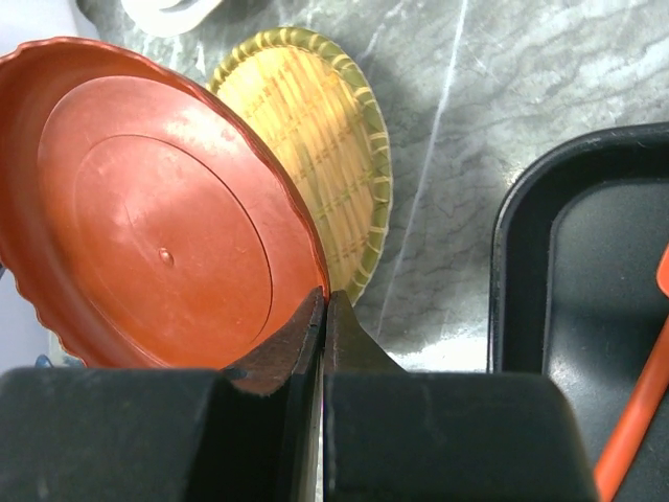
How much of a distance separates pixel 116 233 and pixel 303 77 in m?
0.124

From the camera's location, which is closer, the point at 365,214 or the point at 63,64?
the point at 63,64

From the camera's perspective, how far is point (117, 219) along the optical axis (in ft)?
0.605

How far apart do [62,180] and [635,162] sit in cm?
22.6

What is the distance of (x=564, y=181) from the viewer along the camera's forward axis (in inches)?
5.74

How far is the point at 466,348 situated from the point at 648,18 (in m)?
0.143

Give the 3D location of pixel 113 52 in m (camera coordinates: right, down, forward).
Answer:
(-0.072, -0.061, 0.127)

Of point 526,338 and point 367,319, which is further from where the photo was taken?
point 367,319

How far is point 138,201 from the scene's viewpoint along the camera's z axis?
0.578ft

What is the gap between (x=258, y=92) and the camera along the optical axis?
0.817 ft

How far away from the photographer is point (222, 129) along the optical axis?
0.462ft

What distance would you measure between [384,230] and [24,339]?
71.3 cm

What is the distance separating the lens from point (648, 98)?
0.460ft

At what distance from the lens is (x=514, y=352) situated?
15.8 centimetres

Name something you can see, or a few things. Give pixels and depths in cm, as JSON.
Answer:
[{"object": "plate", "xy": [157, 220], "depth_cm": 17.8}]

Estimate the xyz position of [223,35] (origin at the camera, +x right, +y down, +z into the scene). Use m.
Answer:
(-0.086, -0.153, 0.292)

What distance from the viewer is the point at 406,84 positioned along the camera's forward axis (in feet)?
0.658

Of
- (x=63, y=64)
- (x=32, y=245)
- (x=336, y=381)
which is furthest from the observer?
(x=32, y=245)
